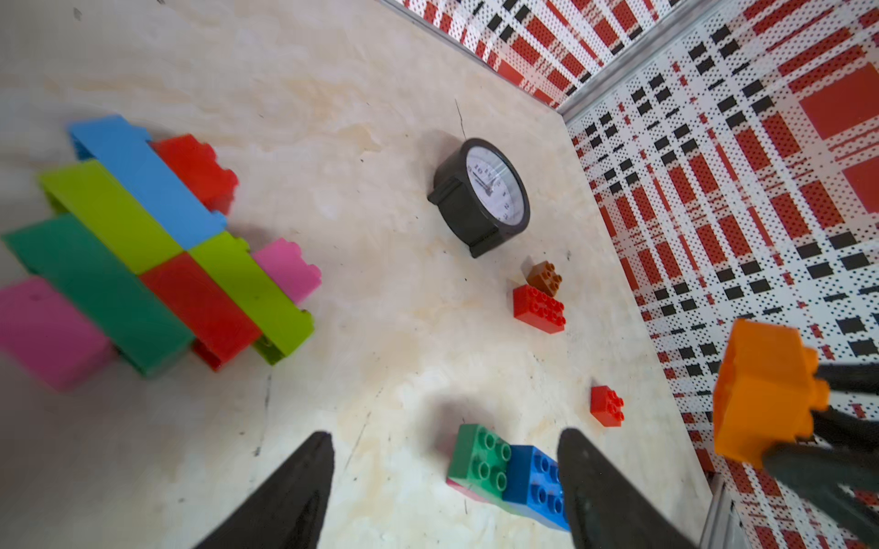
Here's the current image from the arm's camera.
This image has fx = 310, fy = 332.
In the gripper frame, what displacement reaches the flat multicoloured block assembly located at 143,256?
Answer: 126 mm left; 35 mm up; 56 mm forward
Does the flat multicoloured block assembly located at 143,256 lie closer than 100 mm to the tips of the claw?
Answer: no
